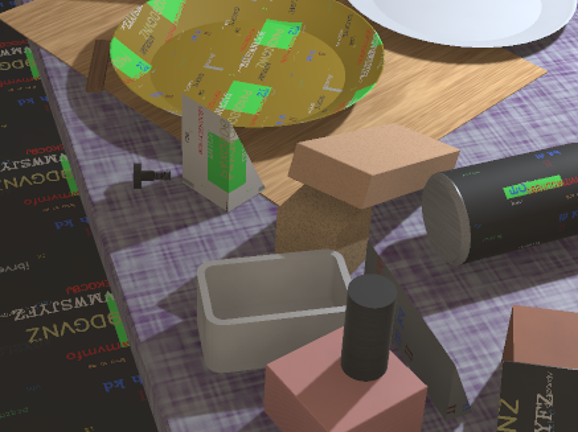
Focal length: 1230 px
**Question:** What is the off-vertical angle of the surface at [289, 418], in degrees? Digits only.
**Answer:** 0

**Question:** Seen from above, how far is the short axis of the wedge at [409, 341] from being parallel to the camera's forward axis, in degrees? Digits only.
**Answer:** 67

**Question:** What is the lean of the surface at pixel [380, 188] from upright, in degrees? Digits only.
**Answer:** 0

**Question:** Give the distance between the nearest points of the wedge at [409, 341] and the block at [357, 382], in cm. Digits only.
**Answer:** 2

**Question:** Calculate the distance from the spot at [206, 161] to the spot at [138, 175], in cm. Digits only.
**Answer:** 5

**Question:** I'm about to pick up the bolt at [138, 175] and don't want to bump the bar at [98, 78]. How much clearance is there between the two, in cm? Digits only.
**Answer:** 12

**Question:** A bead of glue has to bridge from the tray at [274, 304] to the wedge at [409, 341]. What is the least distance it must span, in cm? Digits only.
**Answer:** 2

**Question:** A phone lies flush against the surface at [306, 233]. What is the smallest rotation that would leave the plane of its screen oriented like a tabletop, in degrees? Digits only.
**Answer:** 90

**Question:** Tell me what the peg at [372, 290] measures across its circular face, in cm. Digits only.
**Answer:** 3

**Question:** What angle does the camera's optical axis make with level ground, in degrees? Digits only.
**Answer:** 40

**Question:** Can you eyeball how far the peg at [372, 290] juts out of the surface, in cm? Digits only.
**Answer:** 6

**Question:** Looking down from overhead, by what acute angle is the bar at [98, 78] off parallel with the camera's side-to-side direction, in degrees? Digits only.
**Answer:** 89

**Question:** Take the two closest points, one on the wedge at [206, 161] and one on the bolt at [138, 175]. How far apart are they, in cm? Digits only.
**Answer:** 1

